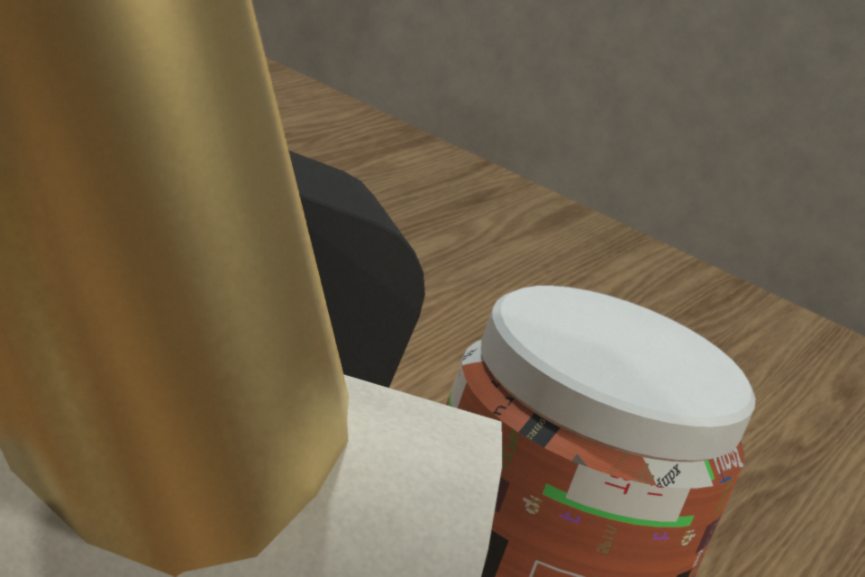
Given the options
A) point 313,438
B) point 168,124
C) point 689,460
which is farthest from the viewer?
point 689,460

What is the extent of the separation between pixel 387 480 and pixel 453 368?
54.2 centimetres

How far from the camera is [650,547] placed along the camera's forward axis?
1.594 feet

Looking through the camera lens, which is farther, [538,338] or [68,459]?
[538,338]

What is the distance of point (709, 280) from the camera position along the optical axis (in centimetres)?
95.5

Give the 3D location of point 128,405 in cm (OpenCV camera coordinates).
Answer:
(-3.1, 1.2, 17.5)

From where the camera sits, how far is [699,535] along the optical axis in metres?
0.50

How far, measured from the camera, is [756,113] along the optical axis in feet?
11.74

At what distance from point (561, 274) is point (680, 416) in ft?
1.37

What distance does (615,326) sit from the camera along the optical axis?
52.0 cm

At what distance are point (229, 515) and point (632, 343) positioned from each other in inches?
13.22

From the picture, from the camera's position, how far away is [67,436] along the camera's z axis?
7.03 inches

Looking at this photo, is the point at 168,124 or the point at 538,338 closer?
the point at 168,124

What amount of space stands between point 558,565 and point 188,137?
340 mm

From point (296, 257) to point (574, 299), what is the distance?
1.156 feet

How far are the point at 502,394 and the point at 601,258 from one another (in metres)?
0.45

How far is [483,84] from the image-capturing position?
11.878 feet

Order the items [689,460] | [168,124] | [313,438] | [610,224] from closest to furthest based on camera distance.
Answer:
[168,124], [313,438], [689,460], [610,224]

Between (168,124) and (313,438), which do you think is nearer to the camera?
(168,124)

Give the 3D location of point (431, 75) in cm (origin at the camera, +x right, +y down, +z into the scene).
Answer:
(-0.3, -45.0, 362.6)

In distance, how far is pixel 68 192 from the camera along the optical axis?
160 mm

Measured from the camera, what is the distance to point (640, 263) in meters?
0.94

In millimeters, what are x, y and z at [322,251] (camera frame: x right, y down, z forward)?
(-21, -7, 334)
